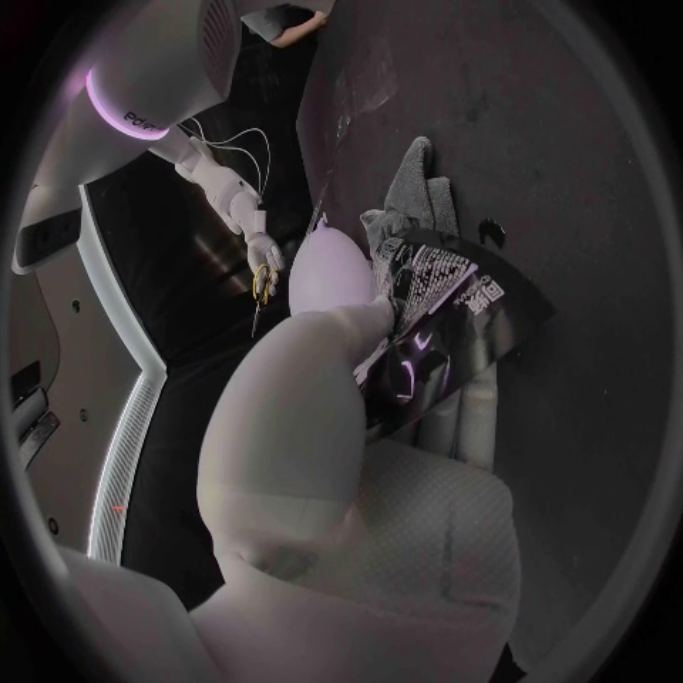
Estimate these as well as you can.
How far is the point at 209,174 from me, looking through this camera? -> Maybe 38.3 cm.
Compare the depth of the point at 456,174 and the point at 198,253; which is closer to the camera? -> Pretty sure it's the point at 456,174.
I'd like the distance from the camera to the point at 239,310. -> I'd estimate 145.2 cm.
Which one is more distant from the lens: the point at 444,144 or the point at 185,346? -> The point at 185,346, by depth.
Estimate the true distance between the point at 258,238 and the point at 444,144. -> Looks like 42.0 cm.
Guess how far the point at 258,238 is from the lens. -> Around 41.0 cm.
